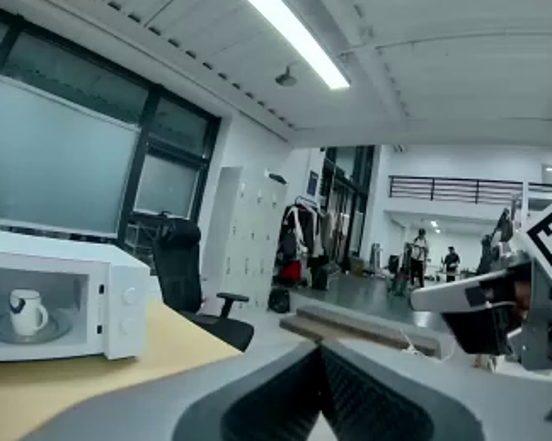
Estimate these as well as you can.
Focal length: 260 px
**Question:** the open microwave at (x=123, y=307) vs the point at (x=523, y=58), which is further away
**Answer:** the point at (x=523, y=58)

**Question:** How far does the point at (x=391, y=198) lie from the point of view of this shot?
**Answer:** 560.4 centimeters

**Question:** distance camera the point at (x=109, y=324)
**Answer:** 58.6 centimeters

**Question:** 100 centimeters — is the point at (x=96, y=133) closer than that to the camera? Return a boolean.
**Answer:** false

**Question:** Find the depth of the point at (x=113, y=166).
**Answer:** 265.7 centimeters

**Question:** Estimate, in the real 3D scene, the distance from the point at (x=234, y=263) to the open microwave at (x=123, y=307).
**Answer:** 255.8 centimeters

